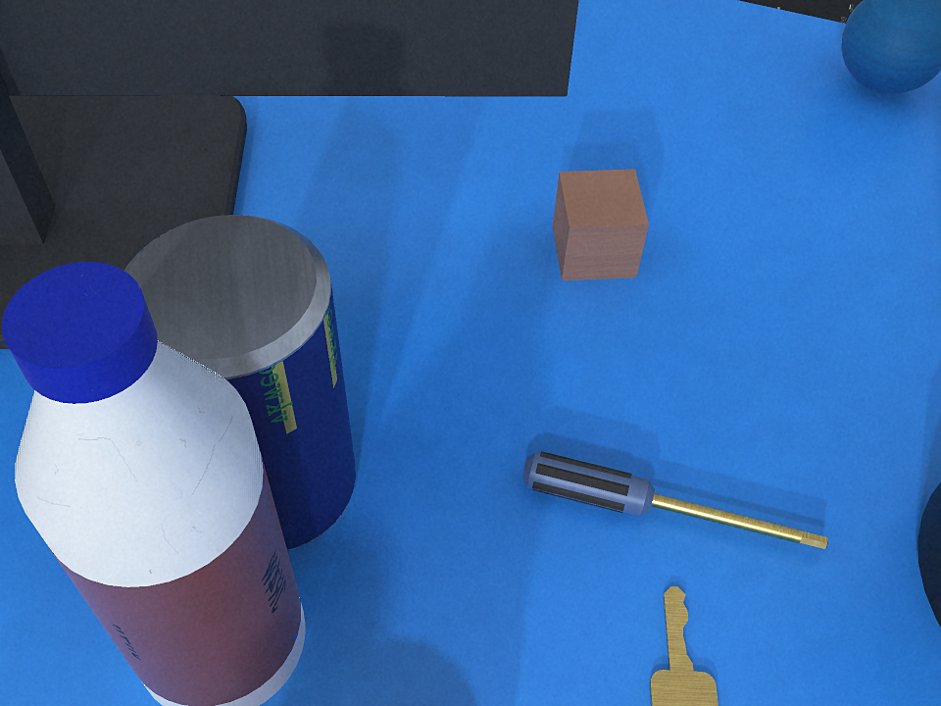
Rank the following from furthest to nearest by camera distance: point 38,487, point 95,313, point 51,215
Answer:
point 51,215, point 38,487, point 95,313

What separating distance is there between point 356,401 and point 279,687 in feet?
0.407

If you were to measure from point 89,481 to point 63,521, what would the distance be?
0.052ft

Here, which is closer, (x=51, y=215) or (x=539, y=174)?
(x=51, y=215)

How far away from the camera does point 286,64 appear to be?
1.386 feet

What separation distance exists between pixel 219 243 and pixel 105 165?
216mm

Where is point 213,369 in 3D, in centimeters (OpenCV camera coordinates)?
(-7.4, 0.5, 29.1)

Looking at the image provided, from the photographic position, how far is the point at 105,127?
516 millimetres

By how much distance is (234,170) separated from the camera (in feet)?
1.644

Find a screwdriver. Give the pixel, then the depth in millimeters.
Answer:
[636, 495], 390 millimeters

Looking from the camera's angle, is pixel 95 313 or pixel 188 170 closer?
pixel 95 313

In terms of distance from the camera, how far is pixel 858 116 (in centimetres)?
55.1

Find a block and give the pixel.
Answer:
(599, 225)

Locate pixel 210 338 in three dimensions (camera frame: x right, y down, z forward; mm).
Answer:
(-76, -4, 295)

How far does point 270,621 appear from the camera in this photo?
318mm

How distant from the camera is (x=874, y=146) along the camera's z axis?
53.6 centimetres

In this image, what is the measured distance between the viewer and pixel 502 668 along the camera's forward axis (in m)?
0.362

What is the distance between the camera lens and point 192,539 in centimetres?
25.3

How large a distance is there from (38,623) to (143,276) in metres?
0.147
